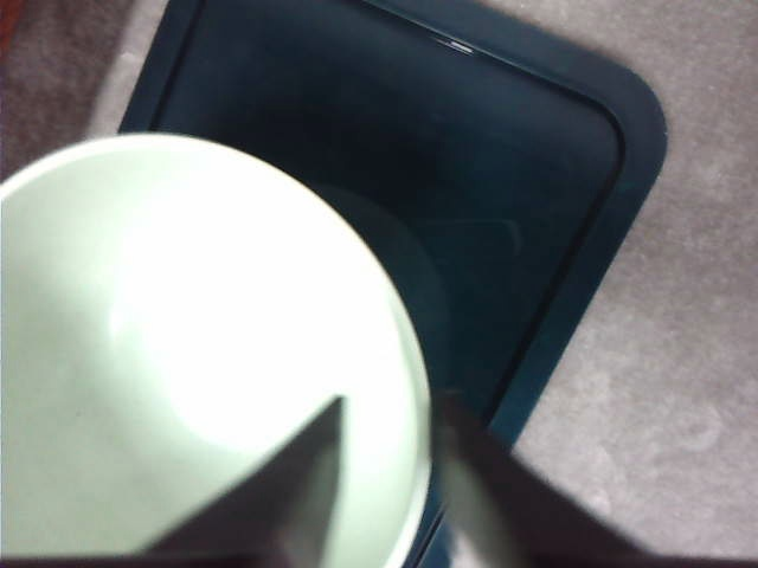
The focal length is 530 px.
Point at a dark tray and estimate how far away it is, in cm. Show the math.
Pixel: (490, 154)
Opposite edges: (156, 38), (601, 275)
Size in pixels = sqrt((601 - 156)^2 + (275 - 38)^2) = 504 px
Physical size ≈ 16.2 cm
Distance = focal length * physical size / size in pixels = 530 * 16.2 / 504 = 17.0 cm
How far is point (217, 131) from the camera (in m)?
0.179
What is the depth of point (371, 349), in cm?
14.4
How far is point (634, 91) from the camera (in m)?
0.155
